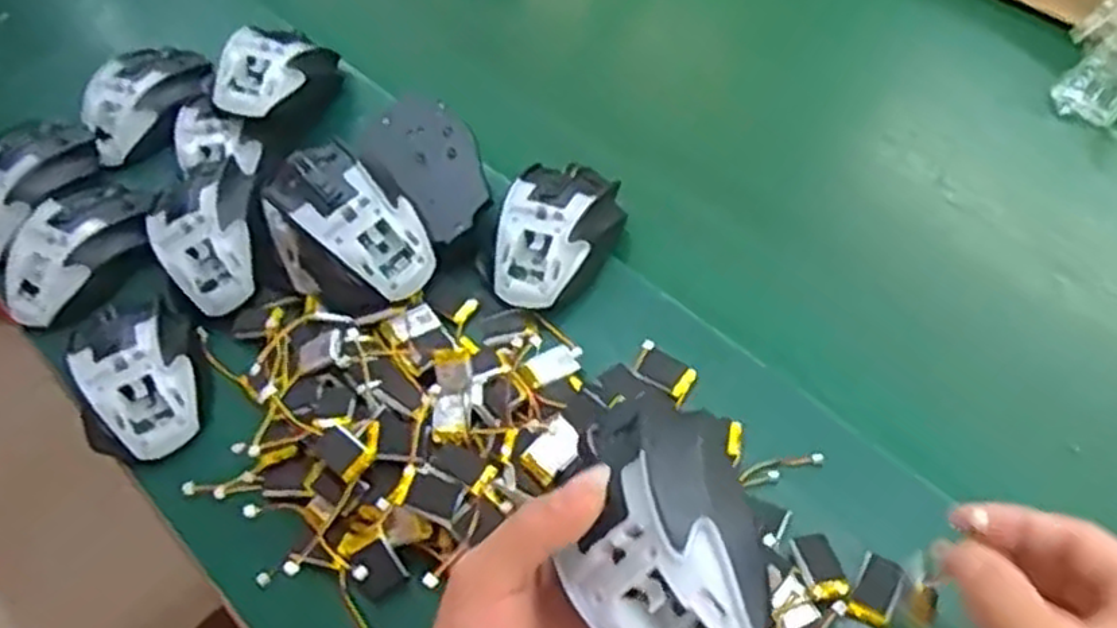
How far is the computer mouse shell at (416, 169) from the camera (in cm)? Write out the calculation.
Edge pixels: (380, 114), (475, 226)
Real size ~ 9.5 cm
Apparent size = sqrt((475 - 380)**2 + (226 - 114)**2) = 147 px
Focal length ~ 900 px
Distance from the camera = focal length * real size / apparent size = 900 * 9.5 / 147 = 58.2 cm
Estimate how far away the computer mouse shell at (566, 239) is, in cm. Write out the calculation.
Edge pixels: (543, 165), (543, 312)
Real size ~ 9.2 cm
Apparent size = 312 - 165 = 147 px
Distance from the camera = focal length * real size / apparent size = 900 * 9.2 / 147 = 56.3 cm
